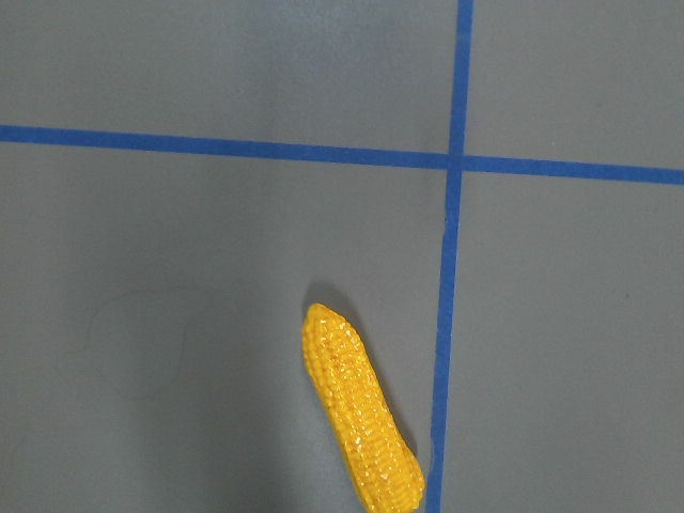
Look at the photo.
the corn @ (361, 422) depth from viewpoint: 29.0 cm.
the surface at (53, 161) depth estimate: 30.5 cm.
distance from the surface at (625, 188) to the corn @ (361, 422): 23.0 cm.
